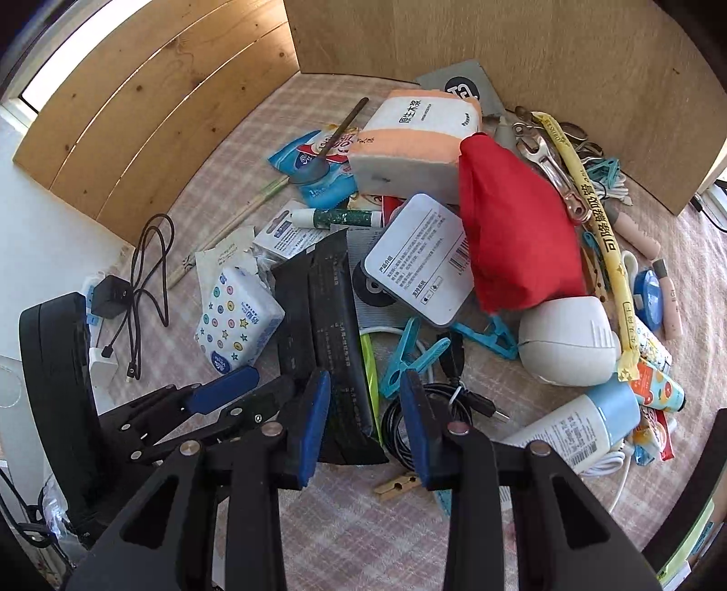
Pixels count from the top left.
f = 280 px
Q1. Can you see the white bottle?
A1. yes

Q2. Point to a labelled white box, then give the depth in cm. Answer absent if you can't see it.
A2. (418,259), 16.8 cm

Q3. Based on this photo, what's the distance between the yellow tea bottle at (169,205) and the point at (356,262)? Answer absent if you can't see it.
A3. absent

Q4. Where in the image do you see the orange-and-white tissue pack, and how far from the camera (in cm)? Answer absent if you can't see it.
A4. (413,136), 16.4 cm

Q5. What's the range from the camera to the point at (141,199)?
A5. 26.1 cm

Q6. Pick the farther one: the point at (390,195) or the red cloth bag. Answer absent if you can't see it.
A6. the point at (390,195)

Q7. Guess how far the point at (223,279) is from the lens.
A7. 18.5 cm

